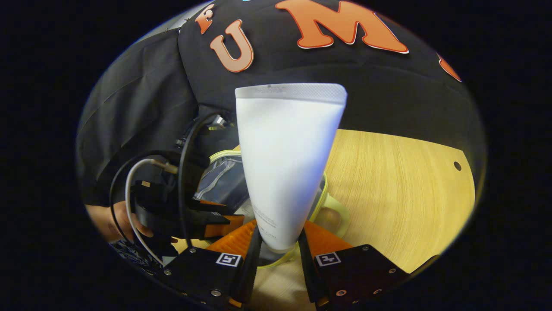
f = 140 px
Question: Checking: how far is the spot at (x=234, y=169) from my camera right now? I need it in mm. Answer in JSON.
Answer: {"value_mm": 424}

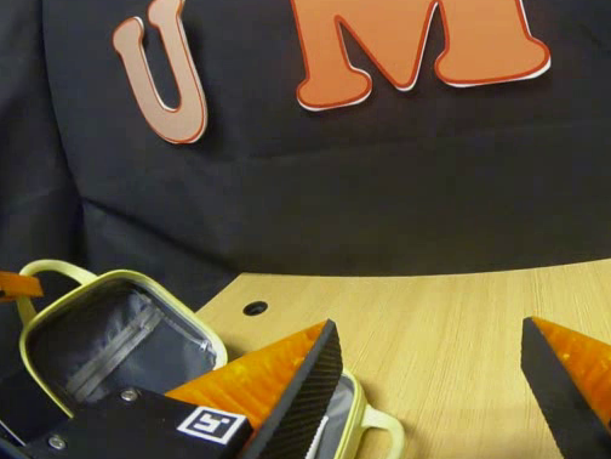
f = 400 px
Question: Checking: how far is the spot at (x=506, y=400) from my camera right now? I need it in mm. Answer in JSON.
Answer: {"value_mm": 396}

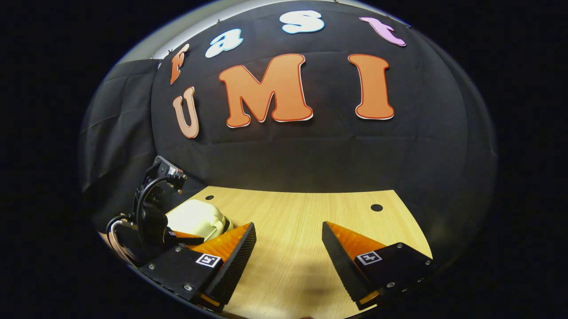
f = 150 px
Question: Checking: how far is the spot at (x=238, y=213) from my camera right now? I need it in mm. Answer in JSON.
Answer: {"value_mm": 556}

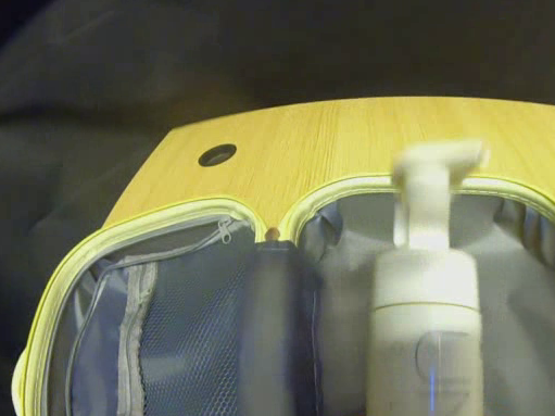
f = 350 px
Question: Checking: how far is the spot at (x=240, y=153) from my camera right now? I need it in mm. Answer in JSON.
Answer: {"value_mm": 507}

